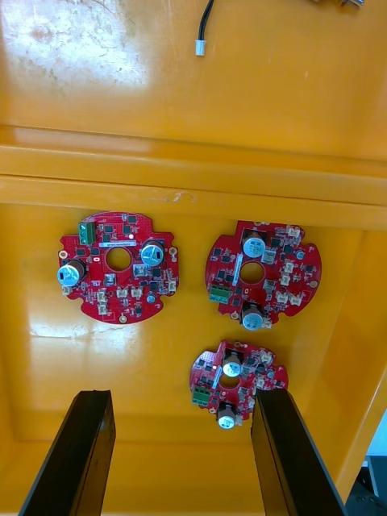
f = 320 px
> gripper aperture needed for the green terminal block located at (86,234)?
About 12 millimeters
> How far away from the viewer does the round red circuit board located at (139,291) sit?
About 250 millimeters
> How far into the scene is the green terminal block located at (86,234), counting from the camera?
About 231 millimeters
